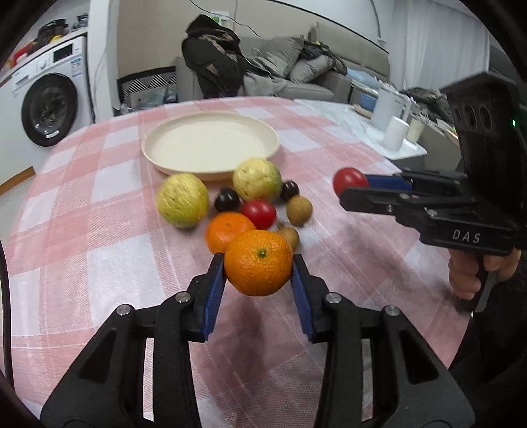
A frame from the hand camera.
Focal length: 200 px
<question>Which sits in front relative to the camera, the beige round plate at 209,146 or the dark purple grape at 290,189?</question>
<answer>the dark purple grape</answer>
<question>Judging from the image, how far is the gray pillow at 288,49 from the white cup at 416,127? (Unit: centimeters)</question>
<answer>108.3 centimeters</answer>
